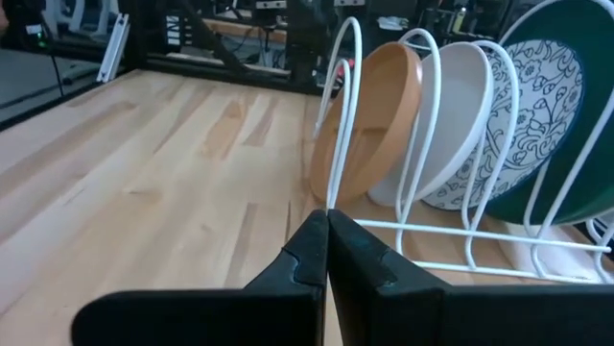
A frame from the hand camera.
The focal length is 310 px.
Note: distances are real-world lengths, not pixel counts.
- Euclidean point column 166, row 93–point column 127, row 180: 29.7 cm
- true distance point column 216, row 238 to point column 526, row 174: 28.4 cm
- depth of point column 526, row 174: 27.6 cm
- range to point column 166, row 93: 58.5 cm
- point column 91, row 153 vs point column 216, row 238 nearer camera: Point column 216, row 238
- depth to point column 24, row 170: 32.8 cm
- camera proximity point column 127, row 180 vs point column 116, row 92: Point column 127, row 180
